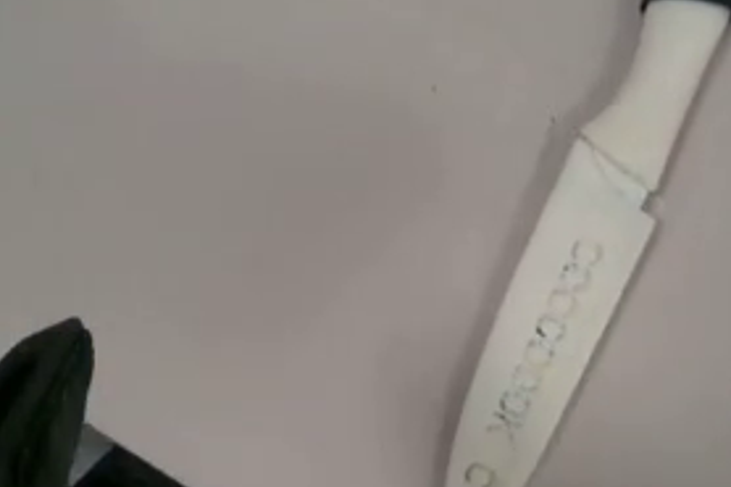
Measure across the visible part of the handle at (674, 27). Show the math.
True size ~ 1.9 cm
Edges: (646, 16), (716, 45)
Size in the image = sqrt((716 - 646)**2 + (45 - 16)**2) = 76 px
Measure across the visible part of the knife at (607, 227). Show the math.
True size ~ 2.7 cm
Edges: (547, 200), (645, 244)
Size in the image = sqrt((645 - 547)**2 + (244 - 200)**2) = 107 px
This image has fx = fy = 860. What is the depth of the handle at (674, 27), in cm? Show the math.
Distance = focal length * true size / size in the image = 860 * 1.9 / 76 = 21.5 cm
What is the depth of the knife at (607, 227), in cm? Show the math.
Distance = focal length * true size / size in the image = 860 * 2.7 / 107 = 21.7 cm
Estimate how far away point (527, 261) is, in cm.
21.7
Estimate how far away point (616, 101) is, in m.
0.214
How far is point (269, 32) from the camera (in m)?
0.228
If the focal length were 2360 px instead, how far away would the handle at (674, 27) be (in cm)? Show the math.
Distance = focal length * true size / size in the image = 2360 * 1.9 / 76 = 59.0 cm
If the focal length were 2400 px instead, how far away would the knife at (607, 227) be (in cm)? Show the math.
Distance = focal length * true size / size in the image = 2400 * 2.7 / 107 = 60.6 cm
